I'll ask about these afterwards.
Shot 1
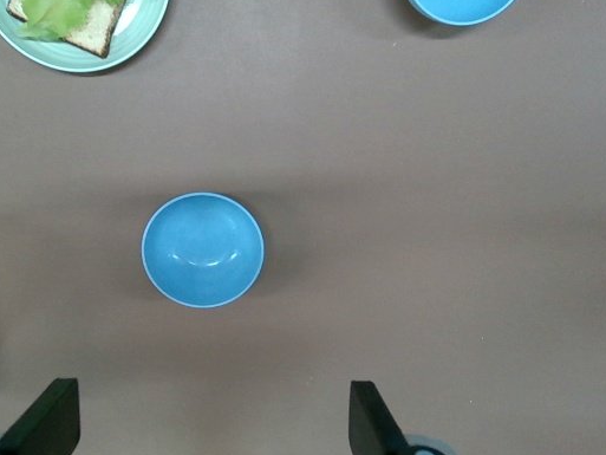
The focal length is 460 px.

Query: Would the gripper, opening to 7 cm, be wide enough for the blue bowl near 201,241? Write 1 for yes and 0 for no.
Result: 0
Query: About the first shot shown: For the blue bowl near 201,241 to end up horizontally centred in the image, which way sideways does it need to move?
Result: Right.
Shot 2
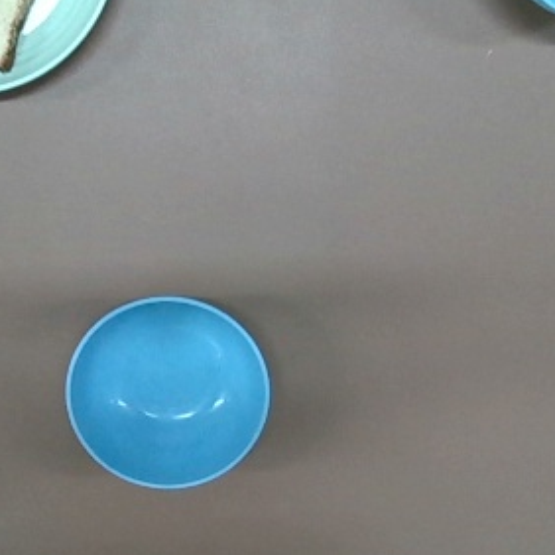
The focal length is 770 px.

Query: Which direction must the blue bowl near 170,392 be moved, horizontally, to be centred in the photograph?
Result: Right.
